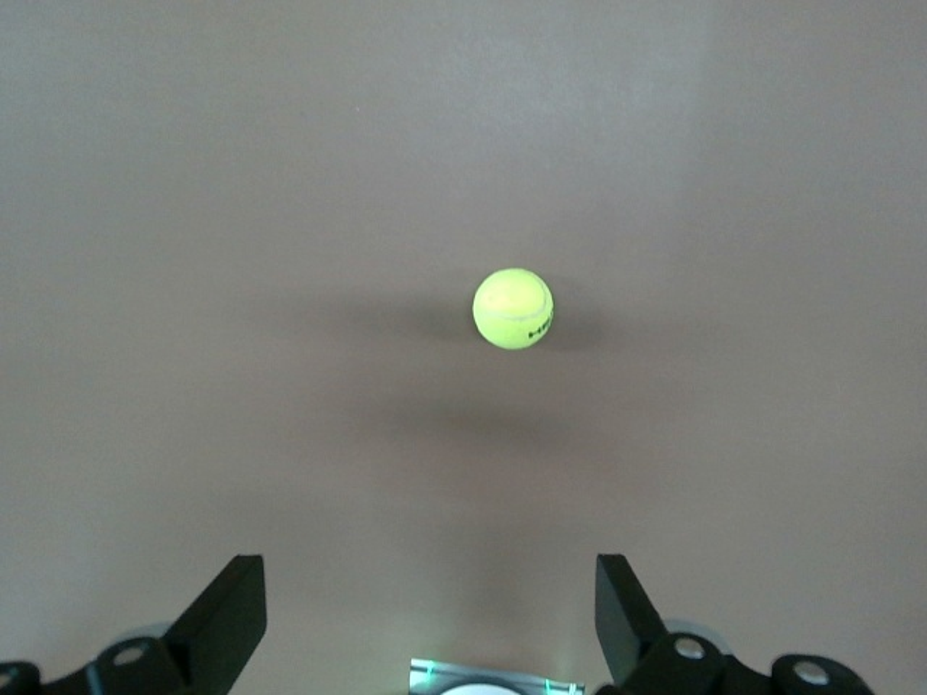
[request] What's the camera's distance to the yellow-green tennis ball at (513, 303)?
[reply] 435 mm
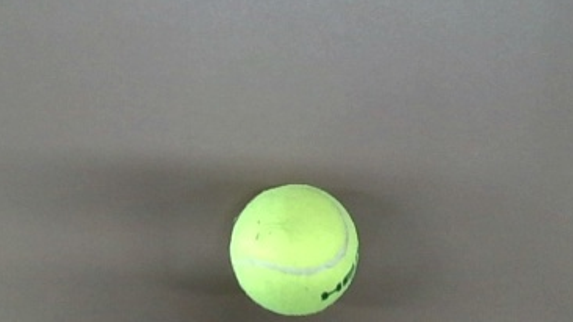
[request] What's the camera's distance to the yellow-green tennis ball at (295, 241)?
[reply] 287 mm
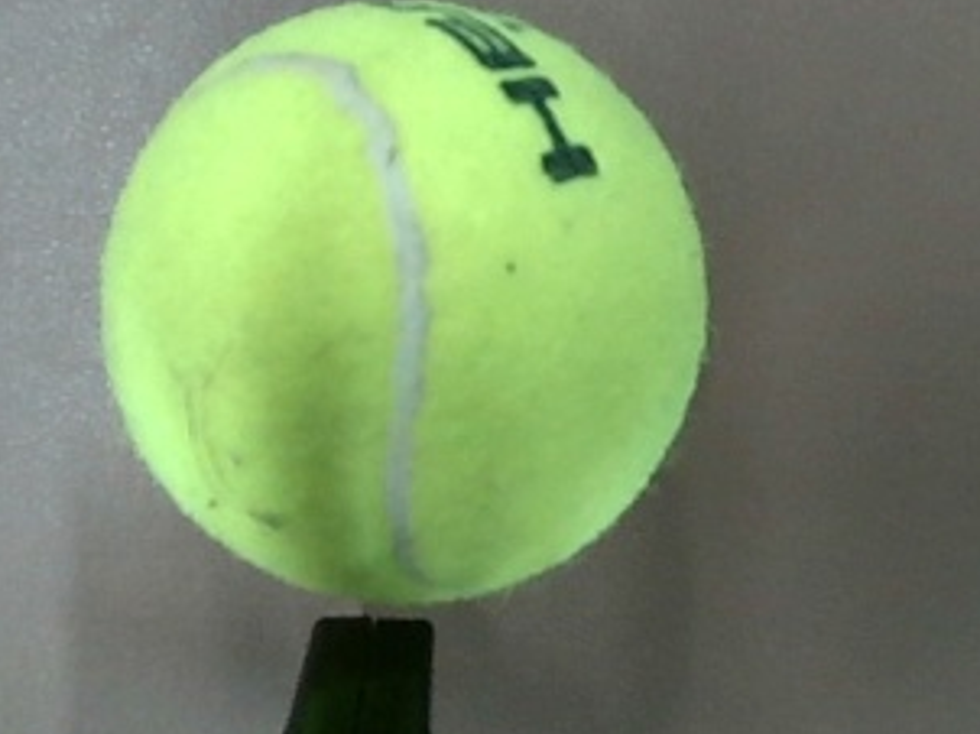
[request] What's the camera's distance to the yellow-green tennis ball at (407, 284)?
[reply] 114 mm
